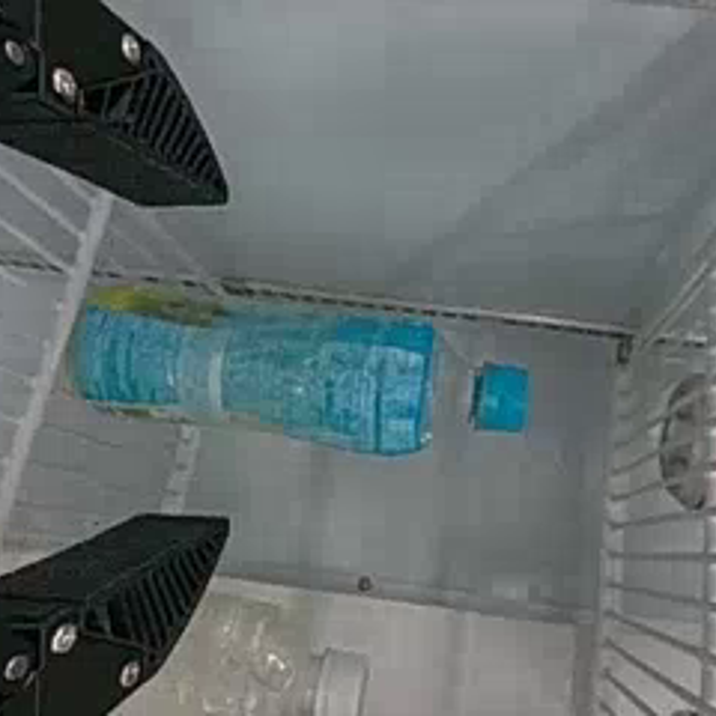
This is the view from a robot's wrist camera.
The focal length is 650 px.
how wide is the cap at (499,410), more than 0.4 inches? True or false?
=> True.
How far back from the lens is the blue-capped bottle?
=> 10.8 inches.
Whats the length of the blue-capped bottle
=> 7.9 inches.
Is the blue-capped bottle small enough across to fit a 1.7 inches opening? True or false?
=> False.
